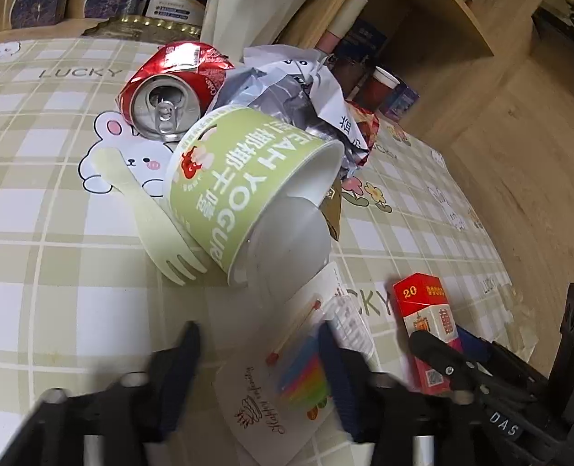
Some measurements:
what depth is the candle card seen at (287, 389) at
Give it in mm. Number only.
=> 119
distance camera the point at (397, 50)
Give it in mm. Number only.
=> 711
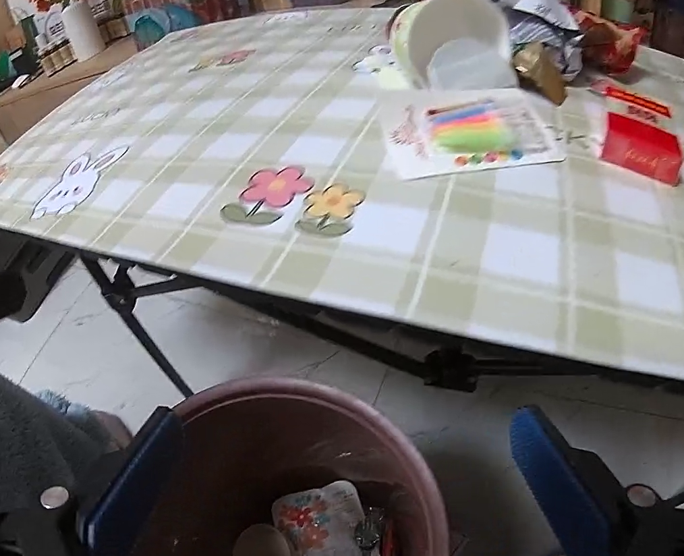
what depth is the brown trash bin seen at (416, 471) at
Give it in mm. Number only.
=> 264
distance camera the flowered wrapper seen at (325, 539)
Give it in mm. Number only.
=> 409
